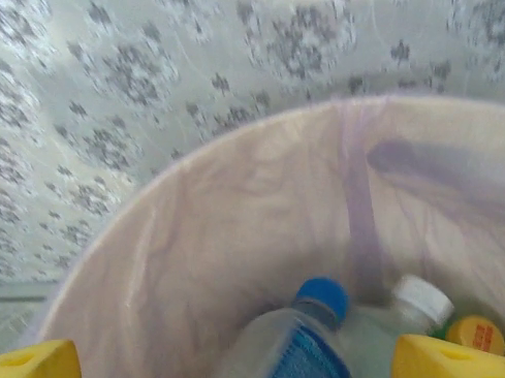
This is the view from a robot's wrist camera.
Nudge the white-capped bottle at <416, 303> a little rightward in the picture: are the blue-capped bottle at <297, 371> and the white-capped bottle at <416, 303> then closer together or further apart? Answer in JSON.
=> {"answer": "further apart"}
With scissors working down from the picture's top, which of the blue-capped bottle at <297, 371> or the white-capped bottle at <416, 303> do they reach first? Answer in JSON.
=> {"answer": "the white-capped bottle"}
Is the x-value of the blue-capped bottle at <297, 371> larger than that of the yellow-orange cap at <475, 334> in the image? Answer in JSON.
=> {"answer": "no"}
